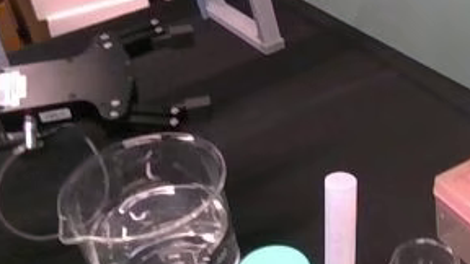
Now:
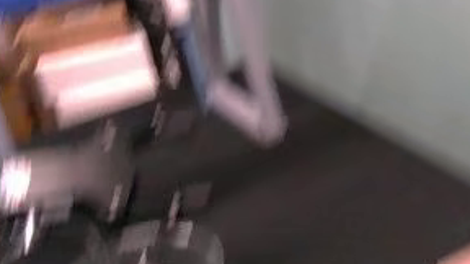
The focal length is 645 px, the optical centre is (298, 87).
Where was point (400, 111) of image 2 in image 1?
[397, 30]
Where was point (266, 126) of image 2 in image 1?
[266, 32]
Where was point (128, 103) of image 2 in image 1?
[121, 16]
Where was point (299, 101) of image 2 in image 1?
[295, 20]
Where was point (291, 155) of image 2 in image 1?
[288, 72]
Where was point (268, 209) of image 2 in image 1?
[267, 121]
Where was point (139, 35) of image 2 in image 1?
out of view
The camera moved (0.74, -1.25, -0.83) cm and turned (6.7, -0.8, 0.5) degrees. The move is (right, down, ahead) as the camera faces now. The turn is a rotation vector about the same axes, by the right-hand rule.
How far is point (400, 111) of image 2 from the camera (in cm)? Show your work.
Match in image 1: (397, 30)
Lens distortion: small
Without the rotation = (397, 30) rotated by (-6.7, 0.8, -0.5) degrees = (406, 105)
Parallax in x = 406 - 400 = 6 px, too small to triangulate
Depth by eye ≈ 120.1 cm
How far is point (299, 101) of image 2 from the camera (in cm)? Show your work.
Match in image 1: (295, 20)
Lens distortion: small
Without the rotation = (295, 20) rotated by (-6.7, 0.8, -0.5) degrees = (304, 96)
Parallax in x = 304 - 299 = 5 px, too small to triangulate
Depth by eye ≈ 82.7 cm
